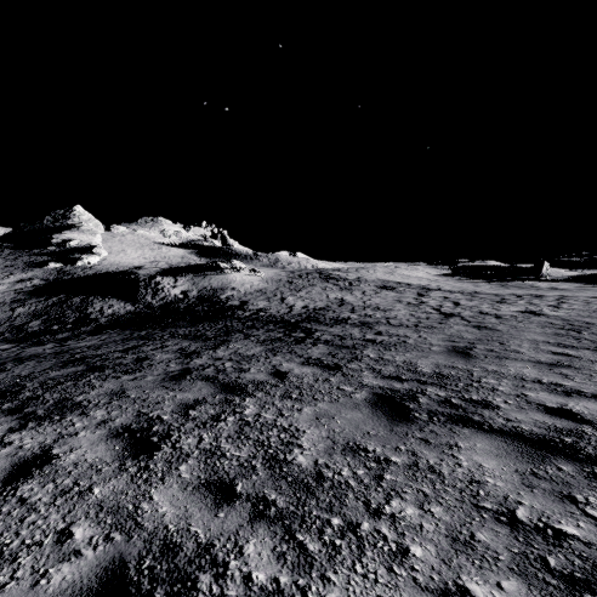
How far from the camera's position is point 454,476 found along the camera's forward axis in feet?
11.3

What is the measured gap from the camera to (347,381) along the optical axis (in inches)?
257

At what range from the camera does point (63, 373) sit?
8.17 metres

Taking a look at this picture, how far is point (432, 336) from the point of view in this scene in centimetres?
1090

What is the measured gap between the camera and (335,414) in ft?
16.3

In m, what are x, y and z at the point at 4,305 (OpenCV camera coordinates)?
(-23.56, 0.54, 29.46)

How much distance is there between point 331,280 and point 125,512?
35730 mm

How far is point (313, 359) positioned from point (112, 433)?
461 cm

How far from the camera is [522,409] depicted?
5.06m

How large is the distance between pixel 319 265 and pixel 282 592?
236ft

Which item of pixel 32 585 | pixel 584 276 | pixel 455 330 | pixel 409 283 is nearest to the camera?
pixel 32 585

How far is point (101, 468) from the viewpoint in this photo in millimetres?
3586

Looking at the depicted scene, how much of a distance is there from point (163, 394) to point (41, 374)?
413 centimetres

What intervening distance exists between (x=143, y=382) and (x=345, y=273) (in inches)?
1621

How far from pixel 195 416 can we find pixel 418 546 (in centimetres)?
317

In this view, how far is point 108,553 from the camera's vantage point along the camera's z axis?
2.45 metres

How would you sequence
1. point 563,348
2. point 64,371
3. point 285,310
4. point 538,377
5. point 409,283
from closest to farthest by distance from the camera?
point 538,377 < point 64,371 < point 563,348 < point 285,310 < point 409,283

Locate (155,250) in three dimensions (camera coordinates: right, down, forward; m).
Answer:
(-26.80, -8.97, 70.39)

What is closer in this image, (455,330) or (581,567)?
(581,567)

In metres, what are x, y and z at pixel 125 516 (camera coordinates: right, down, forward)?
(-1.28, 1.59, 2.85)

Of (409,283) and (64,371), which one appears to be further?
(409,283)

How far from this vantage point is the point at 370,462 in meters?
3.67

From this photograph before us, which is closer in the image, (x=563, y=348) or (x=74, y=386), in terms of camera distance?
(x=74, y=386)
